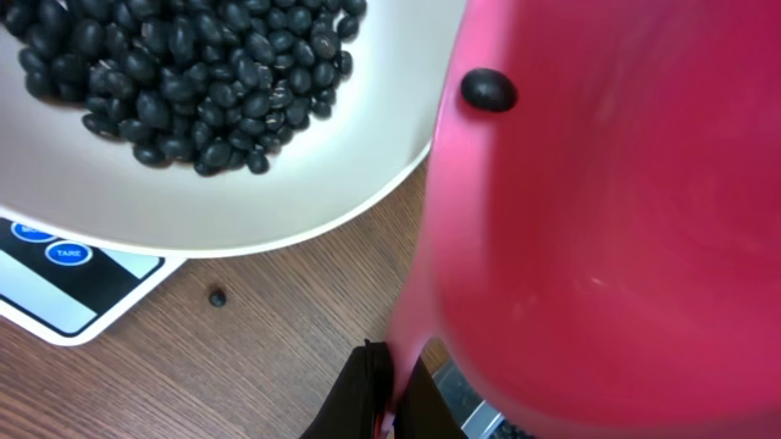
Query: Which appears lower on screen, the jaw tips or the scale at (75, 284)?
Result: In the photo, the jaw tips appear lower than the scale at (75, 284).
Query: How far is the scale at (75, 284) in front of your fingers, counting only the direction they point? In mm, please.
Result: Still 69 millimetres.
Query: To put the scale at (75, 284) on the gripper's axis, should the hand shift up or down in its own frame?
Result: Move the gripper down.
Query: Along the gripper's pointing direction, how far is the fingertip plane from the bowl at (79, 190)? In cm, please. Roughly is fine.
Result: 3 centimetres more.
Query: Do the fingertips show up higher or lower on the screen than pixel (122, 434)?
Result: The fingertips are higher in the camera image.
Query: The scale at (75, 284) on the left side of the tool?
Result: Yes
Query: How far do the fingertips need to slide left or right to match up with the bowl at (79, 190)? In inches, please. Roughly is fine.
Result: Maybe 3 inches left.
